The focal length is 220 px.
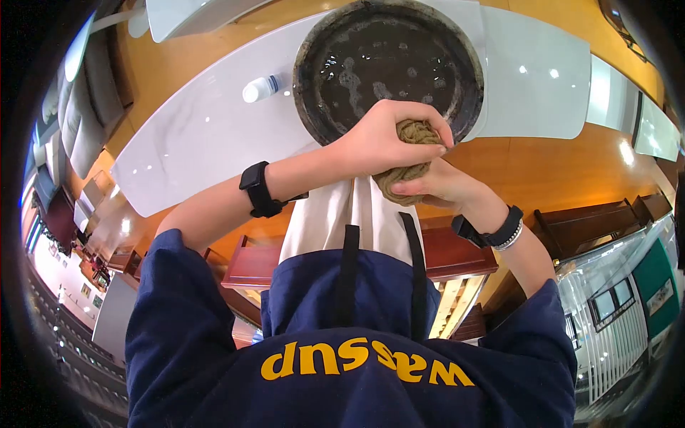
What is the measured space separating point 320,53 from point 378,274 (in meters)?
0.460

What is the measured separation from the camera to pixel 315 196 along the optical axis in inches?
23.23

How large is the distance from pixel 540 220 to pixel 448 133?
1707 millimetres

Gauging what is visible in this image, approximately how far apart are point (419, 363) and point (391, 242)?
0.312 meters

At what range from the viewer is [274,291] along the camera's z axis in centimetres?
40.5

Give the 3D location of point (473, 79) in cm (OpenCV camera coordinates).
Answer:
(23.3, -28.4, 33.0)

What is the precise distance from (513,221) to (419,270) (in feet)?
0.780

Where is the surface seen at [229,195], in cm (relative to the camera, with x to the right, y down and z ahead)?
(-12.4, -2.5, 18.6)

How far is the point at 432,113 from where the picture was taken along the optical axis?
18.3cm

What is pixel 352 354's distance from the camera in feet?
0.528

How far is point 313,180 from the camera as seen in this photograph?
199mm

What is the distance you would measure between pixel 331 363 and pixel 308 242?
35.9cm

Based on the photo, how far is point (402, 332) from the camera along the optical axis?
0.349 m

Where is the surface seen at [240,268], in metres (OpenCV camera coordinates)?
(-0.858, 0.345, 1.421)

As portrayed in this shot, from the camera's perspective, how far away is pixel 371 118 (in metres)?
0.185

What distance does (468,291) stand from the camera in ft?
4.301

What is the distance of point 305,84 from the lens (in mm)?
376

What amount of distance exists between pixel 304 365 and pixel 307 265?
269mm
